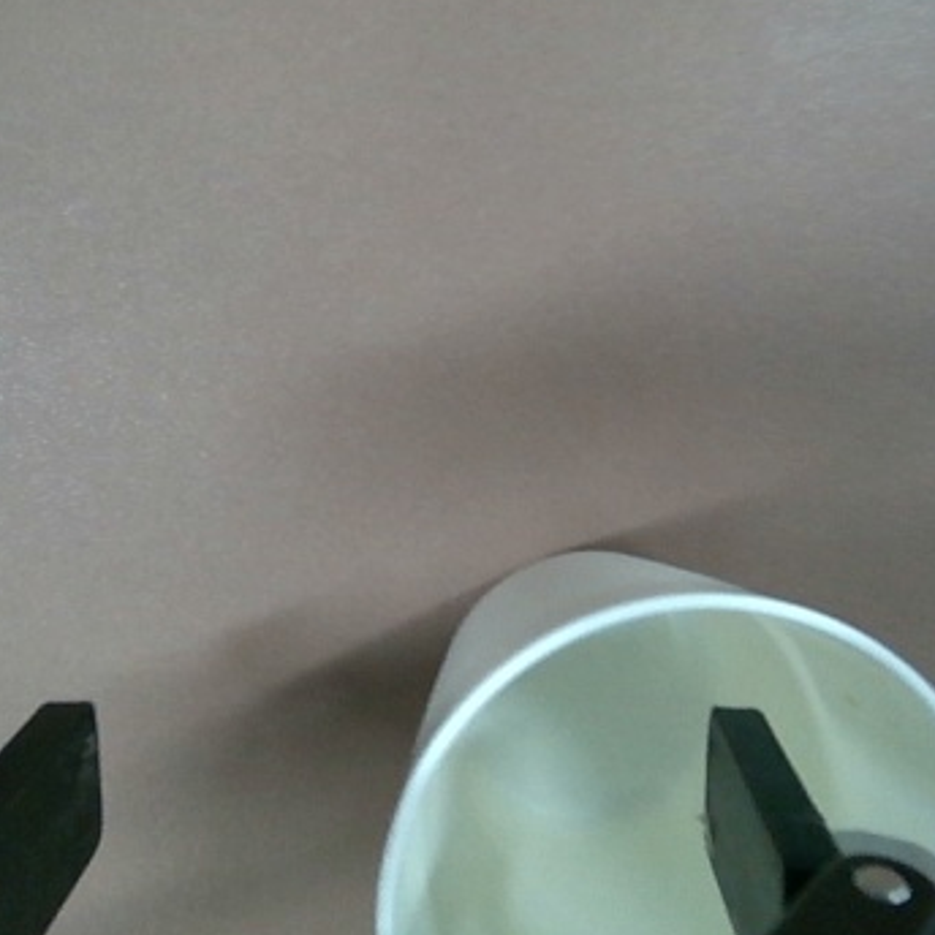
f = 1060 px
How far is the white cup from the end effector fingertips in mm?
56 millimetres
